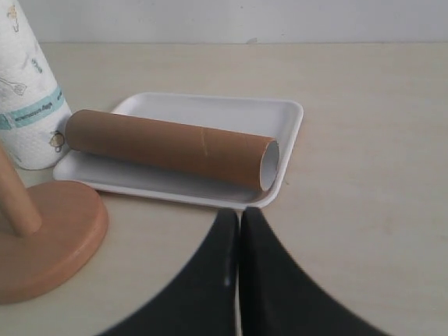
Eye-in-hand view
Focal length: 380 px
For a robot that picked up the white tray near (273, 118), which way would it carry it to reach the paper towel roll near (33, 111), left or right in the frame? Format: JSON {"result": "left"}
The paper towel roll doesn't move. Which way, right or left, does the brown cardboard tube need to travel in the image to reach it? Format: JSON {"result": "left"}
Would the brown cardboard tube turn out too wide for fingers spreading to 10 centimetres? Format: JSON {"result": false}
